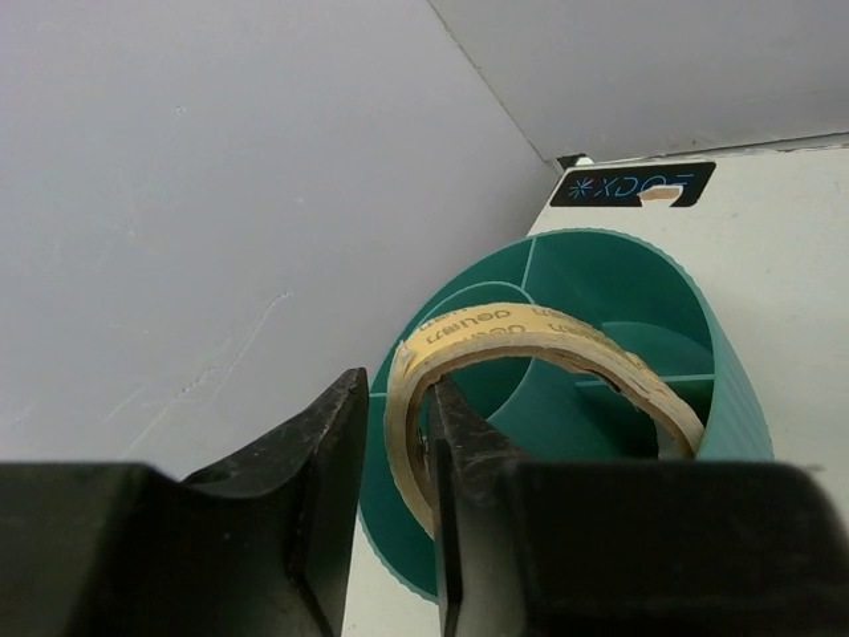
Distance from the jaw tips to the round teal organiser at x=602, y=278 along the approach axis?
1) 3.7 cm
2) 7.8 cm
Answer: 2
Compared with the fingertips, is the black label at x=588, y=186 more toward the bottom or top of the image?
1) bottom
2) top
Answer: 2
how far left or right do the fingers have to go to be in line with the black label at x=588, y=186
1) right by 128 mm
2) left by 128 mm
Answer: 1
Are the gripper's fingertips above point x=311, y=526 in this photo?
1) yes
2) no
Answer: 1
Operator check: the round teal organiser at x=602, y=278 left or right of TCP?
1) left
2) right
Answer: 2
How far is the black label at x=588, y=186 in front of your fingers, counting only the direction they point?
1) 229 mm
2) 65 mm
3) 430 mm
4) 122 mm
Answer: 1
